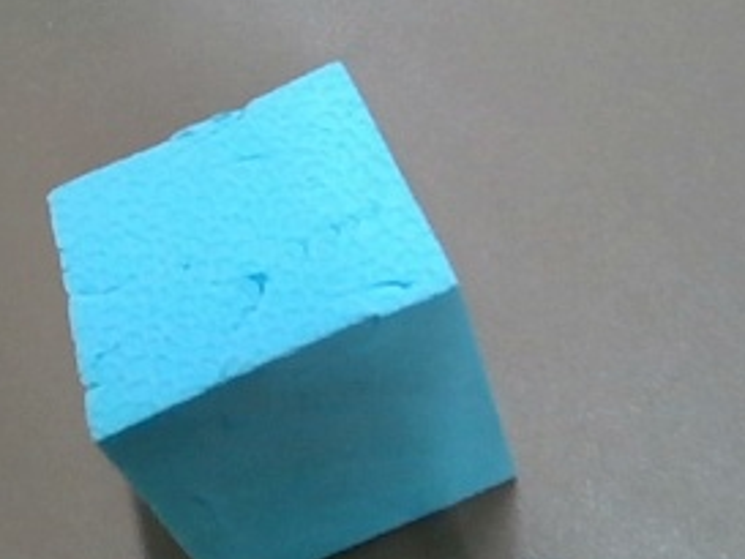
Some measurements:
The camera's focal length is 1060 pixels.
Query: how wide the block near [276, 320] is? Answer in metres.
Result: 0.060
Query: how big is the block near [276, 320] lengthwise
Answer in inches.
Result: 3.3
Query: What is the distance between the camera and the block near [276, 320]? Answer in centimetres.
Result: 16.3
